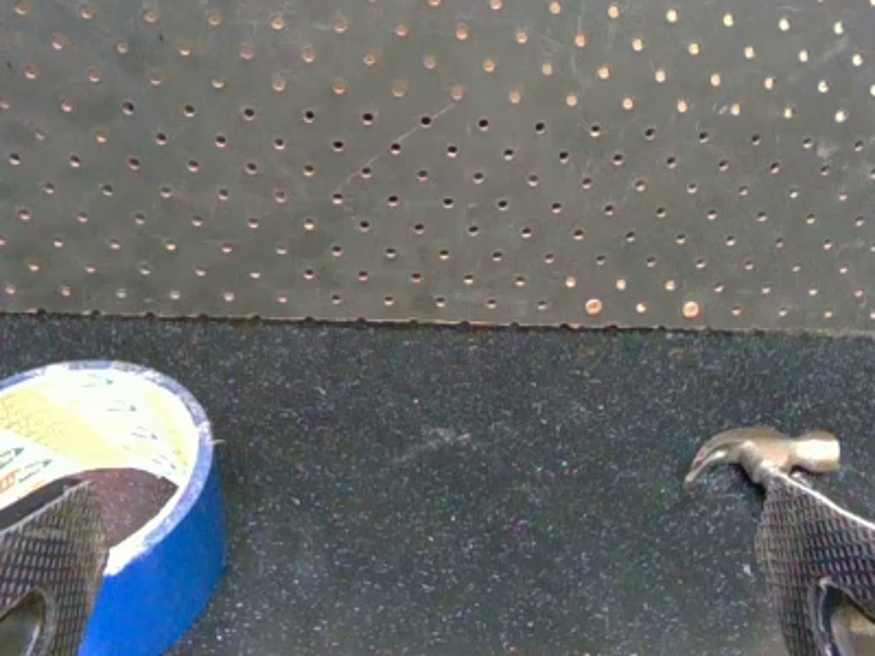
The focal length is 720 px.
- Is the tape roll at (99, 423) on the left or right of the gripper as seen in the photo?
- The tape roll at (99, 423)? left.
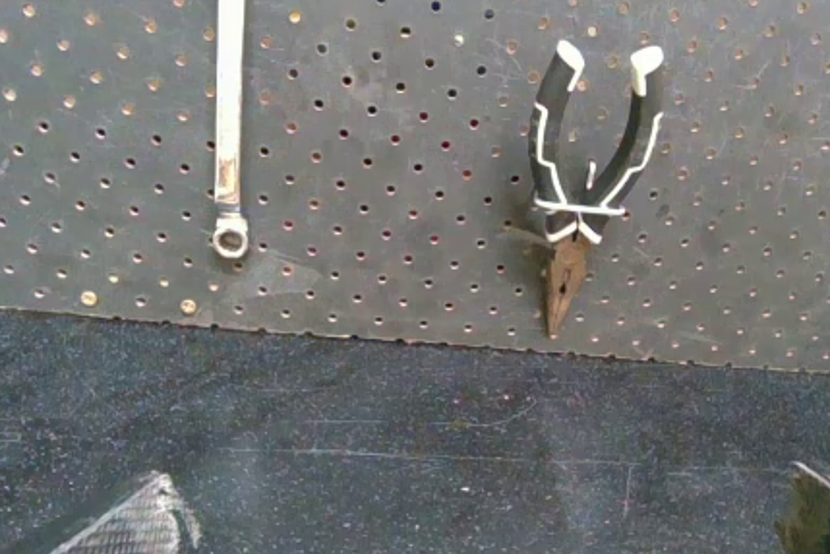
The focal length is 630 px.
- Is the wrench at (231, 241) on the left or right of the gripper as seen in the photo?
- The wrench at (231, 241)? left.
